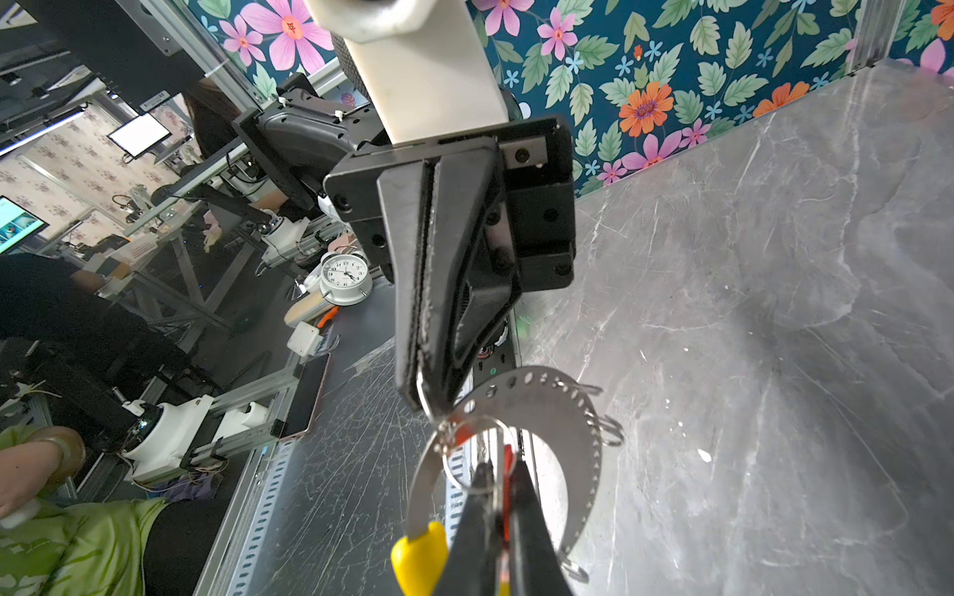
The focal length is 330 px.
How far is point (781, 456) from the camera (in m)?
0.329
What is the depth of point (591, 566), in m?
0.342
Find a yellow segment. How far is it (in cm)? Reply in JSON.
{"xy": [418, 560], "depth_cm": 10.2}
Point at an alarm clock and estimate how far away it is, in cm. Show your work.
Location: (343, 276)
Edges: (346, 254), (346, 306)
Size in pixels = 306 - 254 = 52 px
Physical size ≈ 12.1 cm
Depth = focal length * physical size / size in pixels = 330 * 12.1 / 52 = 76.8 cm
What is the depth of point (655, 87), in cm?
64.1
